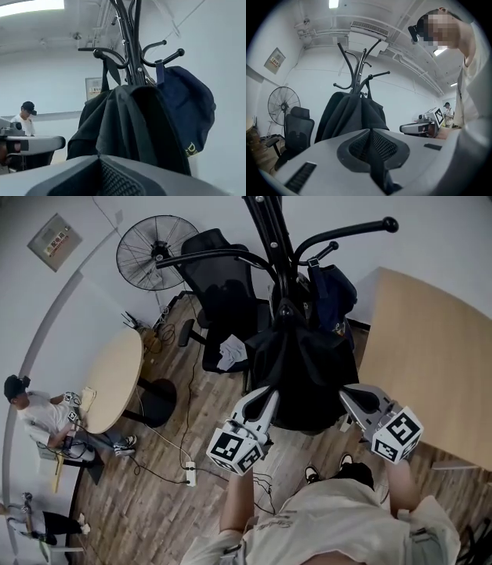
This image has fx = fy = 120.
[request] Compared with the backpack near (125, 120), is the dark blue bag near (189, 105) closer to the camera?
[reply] No
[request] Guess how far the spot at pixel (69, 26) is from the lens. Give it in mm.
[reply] Close to 2051 millimetres.
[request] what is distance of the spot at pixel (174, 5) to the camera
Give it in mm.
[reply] Around 1174 millimetres.
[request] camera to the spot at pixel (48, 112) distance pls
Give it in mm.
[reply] Roughly 2197 millimetres from the viewpoint.
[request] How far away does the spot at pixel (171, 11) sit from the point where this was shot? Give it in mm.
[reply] Looks like 1252 millimetres.
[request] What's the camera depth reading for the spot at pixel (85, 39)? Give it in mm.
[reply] The camera is 2496 millimetres from the spot at pixel (85, 39).
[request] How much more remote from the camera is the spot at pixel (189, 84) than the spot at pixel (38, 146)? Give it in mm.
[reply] Estimated 102 millimetres.
